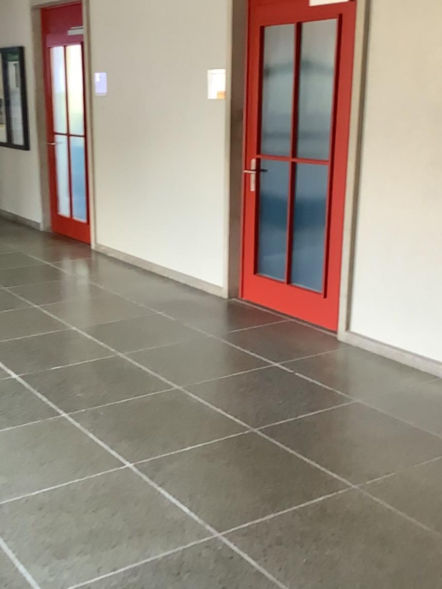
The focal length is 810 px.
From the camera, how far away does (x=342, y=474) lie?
3472 millimetres

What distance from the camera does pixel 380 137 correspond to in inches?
190

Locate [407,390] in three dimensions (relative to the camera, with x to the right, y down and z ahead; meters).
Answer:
(1.01, 0.52, 4.45)

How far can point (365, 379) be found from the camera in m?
4.60

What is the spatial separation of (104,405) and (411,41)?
8.49 feet

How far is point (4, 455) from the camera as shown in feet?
11.8

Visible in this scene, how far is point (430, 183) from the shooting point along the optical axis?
4.58 metres

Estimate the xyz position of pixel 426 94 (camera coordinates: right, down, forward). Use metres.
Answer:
(1.12, -1.08, 4.51)

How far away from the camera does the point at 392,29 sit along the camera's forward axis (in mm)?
4637

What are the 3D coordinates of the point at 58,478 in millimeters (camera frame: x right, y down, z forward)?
(-688, 781, 3404)

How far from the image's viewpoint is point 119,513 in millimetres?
3139

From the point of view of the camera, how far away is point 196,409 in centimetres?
416

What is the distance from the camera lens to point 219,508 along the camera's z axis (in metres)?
3.19
